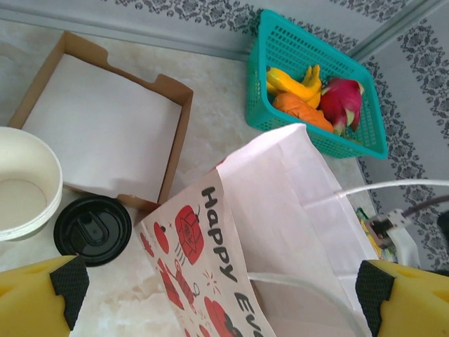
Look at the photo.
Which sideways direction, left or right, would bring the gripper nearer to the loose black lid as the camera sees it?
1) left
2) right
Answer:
1) left
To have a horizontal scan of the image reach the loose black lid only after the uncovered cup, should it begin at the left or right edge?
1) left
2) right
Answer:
1) left
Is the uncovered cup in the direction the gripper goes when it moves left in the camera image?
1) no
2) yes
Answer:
2) yes
